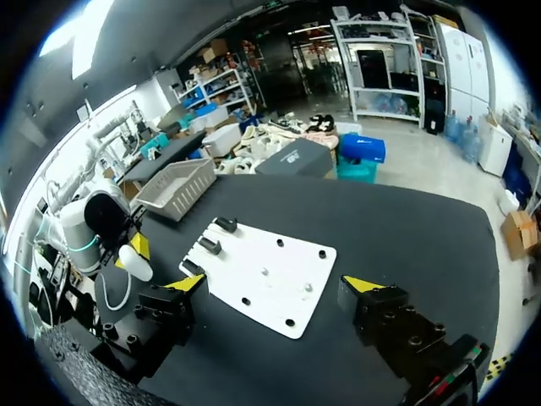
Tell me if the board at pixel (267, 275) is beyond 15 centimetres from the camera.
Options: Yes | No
Yes
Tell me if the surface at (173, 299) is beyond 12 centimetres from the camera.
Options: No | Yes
No
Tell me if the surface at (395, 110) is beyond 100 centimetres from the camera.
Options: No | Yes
Yes
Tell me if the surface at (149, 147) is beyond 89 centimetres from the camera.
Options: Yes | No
Yes
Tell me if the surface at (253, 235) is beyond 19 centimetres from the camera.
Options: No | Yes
Yes
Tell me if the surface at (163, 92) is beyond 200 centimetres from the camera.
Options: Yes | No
Yes
